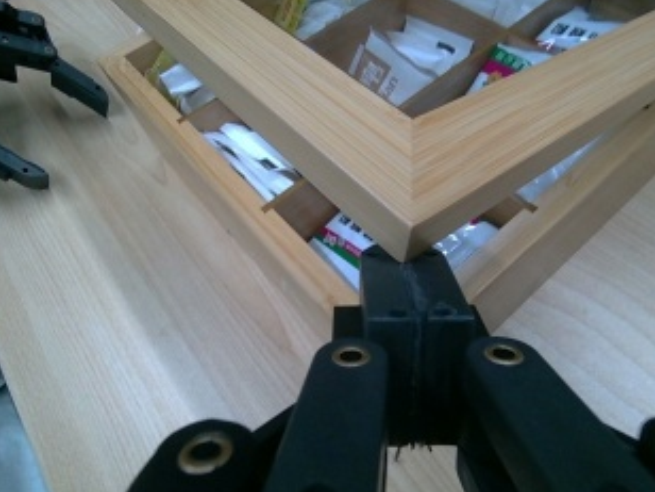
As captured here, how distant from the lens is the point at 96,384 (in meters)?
0.24

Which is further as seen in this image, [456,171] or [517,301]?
[517,301]

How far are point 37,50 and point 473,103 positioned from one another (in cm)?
31.3

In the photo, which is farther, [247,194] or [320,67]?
[247,194]

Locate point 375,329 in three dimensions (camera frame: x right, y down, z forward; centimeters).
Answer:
(0.8, 1.4, 7.7)

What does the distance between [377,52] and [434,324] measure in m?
0.19

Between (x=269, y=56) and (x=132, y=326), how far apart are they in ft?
0.58

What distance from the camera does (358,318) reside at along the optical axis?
0.09 metres

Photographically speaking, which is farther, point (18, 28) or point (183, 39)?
point (18, 28)

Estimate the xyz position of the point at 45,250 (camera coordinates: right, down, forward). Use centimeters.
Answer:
(-16.9, 0.3, 28.9)

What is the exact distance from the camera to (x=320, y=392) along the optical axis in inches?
2.43

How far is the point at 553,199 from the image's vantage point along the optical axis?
0.530 ft

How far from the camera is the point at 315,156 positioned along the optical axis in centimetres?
10.1

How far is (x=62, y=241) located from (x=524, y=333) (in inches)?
10.53

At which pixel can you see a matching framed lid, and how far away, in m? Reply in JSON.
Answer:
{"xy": [420, 150], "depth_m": 0.095}

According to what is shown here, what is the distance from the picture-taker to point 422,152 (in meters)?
0.09

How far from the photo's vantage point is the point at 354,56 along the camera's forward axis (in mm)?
243

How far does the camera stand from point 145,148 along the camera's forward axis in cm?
31.9
